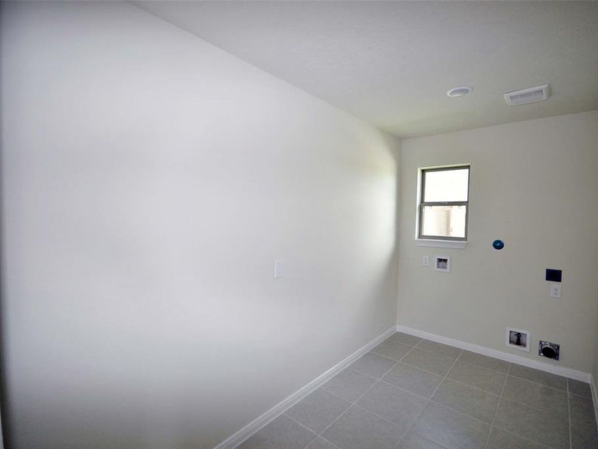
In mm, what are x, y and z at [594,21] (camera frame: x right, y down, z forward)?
(1517, -1040, 1368)

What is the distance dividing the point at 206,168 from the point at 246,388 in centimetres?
155

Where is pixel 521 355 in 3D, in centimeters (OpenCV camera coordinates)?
(244, 143, 295)

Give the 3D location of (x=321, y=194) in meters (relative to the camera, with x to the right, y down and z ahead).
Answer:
(0.22, -0.28, 2.57)

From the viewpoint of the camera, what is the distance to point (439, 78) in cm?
204

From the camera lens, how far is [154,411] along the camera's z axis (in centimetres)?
157

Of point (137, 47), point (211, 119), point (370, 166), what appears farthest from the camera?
point (370, 166)

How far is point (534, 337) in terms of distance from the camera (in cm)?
286

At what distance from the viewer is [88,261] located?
52.1 inches

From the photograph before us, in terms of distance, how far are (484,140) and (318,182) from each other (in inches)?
83.6

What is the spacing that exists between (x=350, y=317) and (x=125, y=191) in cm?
244

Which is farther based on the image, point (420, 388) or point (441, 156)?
point (441, 156)

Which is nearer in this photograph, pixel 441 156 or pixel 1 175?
pixel 1 175

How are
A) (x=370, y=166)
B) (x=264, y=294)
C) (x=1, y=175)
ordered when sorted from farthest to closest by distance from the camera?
1. (x=370, y=166)
2. (x=264, y=294)
3. (x=1, y=175)

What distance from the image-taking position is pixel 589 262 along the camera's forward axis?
2.57 meters

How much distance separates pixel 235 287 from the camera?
6.28 ft

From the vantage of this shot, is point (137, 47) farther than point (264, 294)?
No

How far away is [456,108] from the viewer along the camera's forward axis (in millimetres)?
2587

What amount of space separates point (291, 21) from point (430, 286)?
330cm

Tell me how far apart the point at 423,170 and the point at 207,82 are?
117 inches

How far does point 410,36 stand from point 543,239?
2586mm

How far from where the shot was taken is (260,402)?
2.13 m

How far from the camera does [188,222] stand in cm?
167
